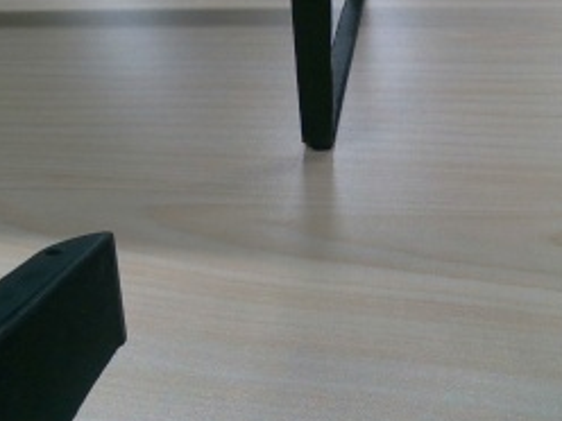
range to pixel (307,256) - 16cm
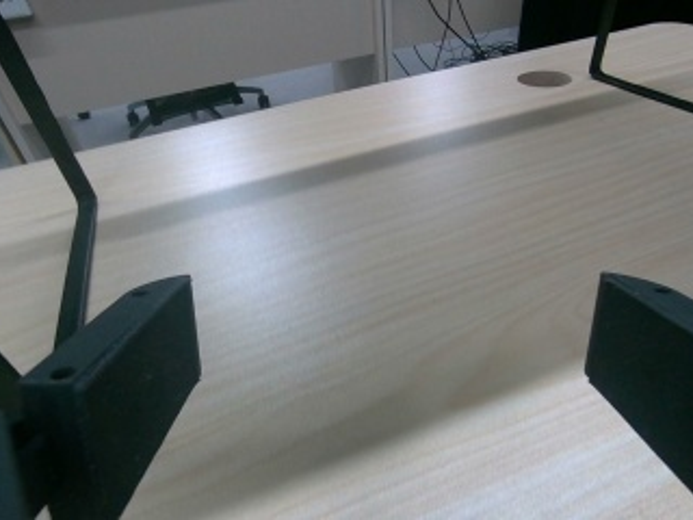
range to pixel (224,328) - 27cm
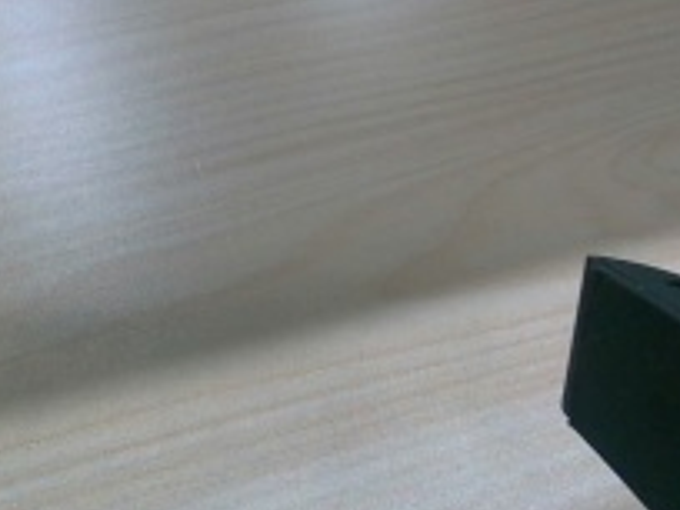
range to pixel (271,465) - 19cm
